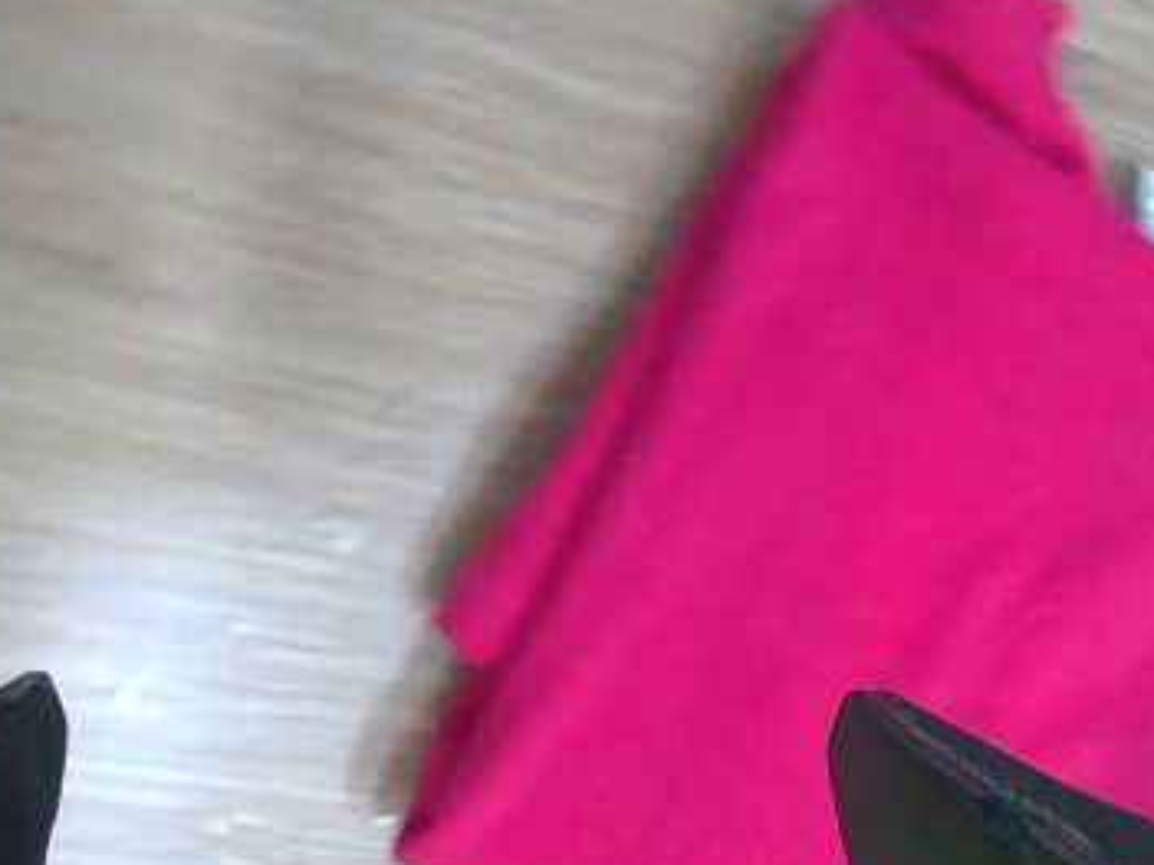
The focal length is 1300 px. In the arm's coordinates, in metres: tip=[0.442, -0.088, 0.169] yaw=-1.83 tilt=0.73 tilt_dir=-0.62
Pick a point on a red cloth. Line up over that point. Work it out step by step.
Red cloth: pixel (925, 439)
Spot straight below the gripper: (256, 497)
Gap right in the picture ≈ 0.159 m
Gap up in the picture ≈ 0.010 m
Picture right, in the arm's axes = (cos(yaw), sin(yaw)) = (cos(-1.83), sin(-1.83)) = (-0.256, -0.967)
Picture up, in the arm's axes = (-sin(yaw), cos(yaw)) = (0.967, -0.256)
Move = gap right * picture right + gap up * picture up = 0.159 * (-0.256, -0.967) + 0.010 * (0.967, -0.256) = (-0.031, -0.156) m
New position = tip + move = (0.442, -0.088) + (-0.031, -0.156) = (0.411, -0.244) m
Length of the move = sqrt((-0.031)^2 + (-0.156)^2) = 0.159 m
Lined up to begin with (within 0.02 m)? 0.159 >= 0.02, so no
